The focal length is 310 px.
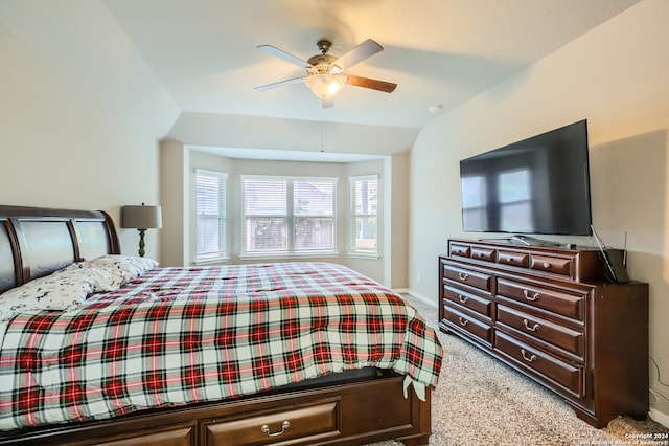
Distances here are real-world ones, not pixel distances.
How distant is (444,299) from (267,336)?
98.3 inches

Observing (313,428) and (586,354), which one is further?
(586,354)

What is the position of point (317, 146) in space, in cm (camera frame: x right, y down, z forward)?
(-28, -123, 494)

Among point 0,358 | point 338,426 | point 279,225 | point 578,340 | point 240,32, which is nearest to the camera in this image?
point 0,358

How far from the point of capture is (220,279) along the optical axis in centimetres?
241

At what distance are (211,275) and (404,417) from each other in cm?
175

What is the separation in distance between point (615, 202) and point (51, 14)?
3.99 m

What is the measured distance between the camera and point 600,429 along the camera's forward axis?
74.7 inches

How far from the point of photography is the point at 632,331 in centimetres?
196

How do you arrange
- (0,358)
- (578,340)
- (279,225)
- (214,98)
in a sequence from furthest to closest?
1. (279,225)
2. (214,98)
3. (578,340)
4. (0,358)

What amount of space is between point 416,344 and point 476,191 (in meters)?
2.08

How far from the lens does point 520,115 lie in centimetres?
305

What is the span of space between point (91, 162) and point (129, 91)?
2.68ft

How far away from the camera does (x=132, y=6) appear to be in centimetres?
207

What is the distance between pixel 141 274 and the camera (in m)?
2.55

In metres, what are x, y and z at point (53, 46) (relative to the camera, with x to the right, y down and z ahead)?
(-1.97, -1.23, 2.17)

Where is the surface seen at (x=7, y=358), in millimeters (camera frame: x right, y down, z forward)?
(-1370, 568, 1297)

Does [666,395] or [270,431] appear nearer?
[270,431]

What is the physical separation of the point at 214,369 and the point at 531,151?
9.08 ft

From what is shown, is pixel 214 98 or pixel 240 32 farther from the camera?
pixel 214 98

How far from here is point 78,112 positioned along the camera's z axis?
2.60 meters

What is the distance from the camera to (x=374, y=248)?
5746 millimetres

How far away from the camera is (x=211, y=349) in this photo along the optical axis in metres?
1.50
